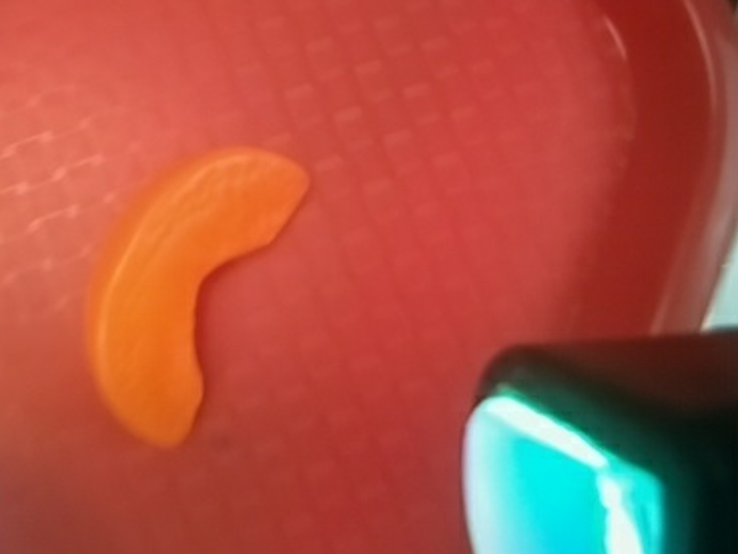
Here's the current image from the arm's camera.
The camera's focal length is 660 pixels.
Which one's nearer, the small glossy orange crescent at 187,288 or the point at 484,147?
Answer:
The small glossy orange crescent at 187,288
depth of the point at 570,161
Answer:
About 15.7 cm
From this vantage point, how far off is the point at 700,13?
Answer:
About 15.0 cm
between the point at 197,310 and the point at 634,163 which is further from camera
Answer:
The point at 634,163
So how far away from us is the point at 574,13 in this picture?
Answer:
About 15.9 cm
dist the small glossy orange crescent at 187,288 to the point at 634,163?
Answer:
About 10.4 cm
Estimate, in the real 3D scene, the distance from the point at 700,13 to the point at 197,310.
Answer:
About 12.6 cm
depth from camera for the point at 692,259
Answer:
About 14.6 cm
